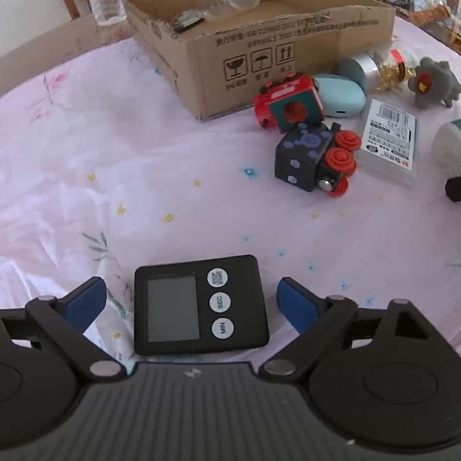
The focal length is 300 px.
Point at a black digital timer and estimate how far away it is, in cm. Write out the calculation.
Position in the image: (200, 303)
Edges: (133, 315), (264, 300)
Size in pixels = √((264 - 133)² + (315 - 300)²) = 132 px
Real size ≈ 6.9 cm
Distance from the camera = focal length · real size / size in pixels = 300 · 6.9 / 132 = 15.7 cm
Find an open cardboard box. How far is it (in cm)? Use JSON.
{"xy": [275, 50], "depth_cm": 20.5}
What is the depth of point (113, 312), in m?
0.155
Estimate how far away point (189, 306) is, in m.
0.147
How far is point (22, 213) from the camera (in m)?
0.209
